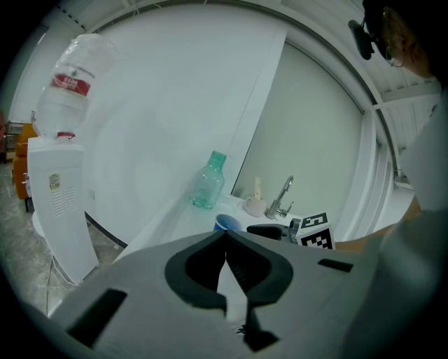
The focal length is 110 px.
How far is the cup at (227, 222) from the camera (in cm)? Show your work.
Physical span ~ 6.3 cm
Opposite edges: (215, 222), (239, 222)
Span in pixels = 239 - 215 = 24 px
Distance from the camera = focal length * physical span / span in pixels = 110 * 6.3 / 24 = 28.9 cm
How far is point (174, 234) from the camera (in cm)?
23.3
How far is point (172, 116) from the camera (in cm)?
50.2
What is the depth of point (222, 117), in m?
0.515
